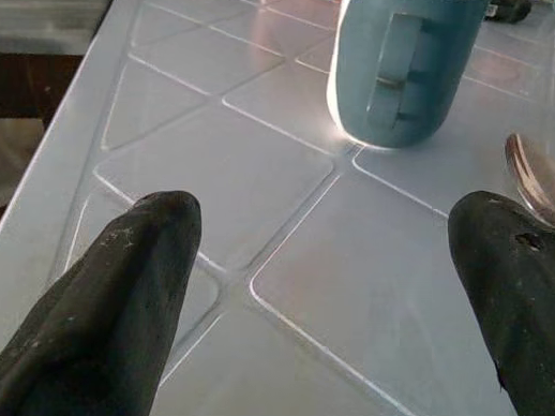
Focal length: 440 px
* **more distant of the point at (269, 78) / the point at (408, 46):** point at (269, 78)
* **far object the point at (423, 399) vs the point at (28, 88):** point at (28, 88)
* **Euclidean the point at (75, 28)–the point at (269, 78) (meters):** 0.19
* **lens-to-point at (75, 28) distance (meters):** 0.39
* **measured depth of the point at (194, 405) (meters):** 0.13
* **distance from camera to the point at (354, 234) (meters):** 0.20
